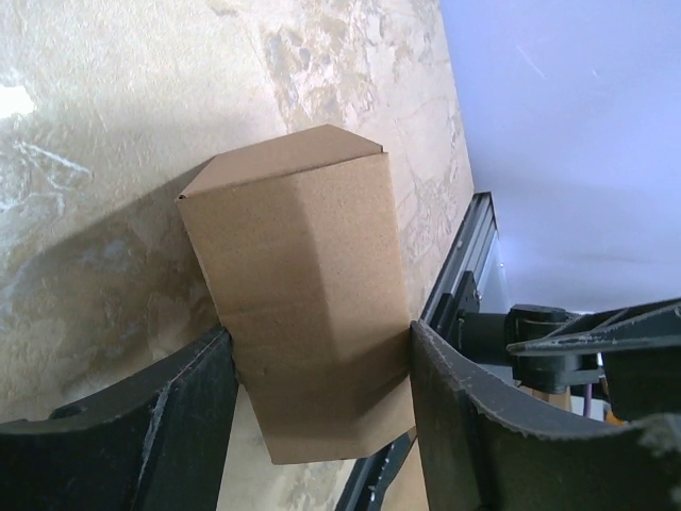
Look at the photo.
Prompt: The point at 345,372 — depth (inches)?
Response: 5.3

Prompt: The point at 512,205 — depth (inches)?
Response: 27.7

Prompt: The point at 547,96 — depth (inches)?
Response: 22.9

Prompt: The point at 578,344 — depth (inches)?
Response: 7.9

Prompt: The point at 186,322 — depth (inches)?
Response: 7.7

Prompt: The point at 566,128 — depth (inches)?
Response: 23.4

